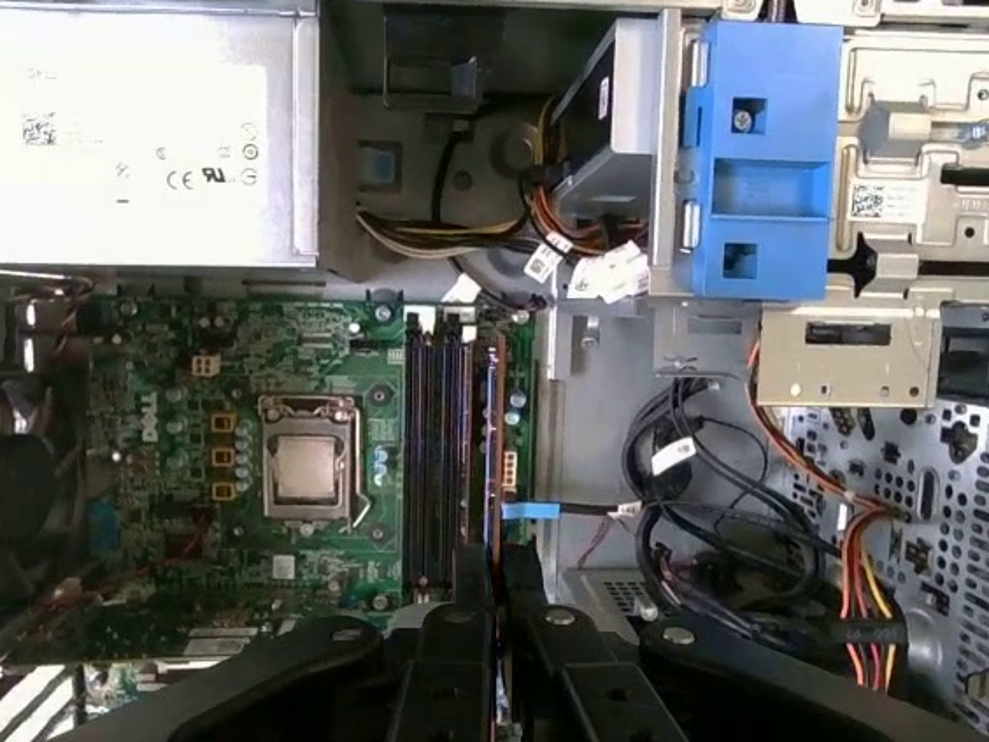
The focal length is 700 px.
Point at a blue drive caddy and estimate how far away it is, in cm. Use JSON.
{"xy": [765, 153], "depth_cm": 20.9}
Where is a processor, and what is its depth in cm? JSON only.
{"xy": [304, 470], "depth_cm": 36.6}
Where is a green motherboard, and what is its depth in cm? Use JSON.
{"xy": [197, 414], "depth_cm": 36.7}
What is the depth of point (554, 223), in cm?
33.2
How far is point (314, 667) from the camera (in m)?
0.100
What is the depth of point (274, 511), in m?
0.369
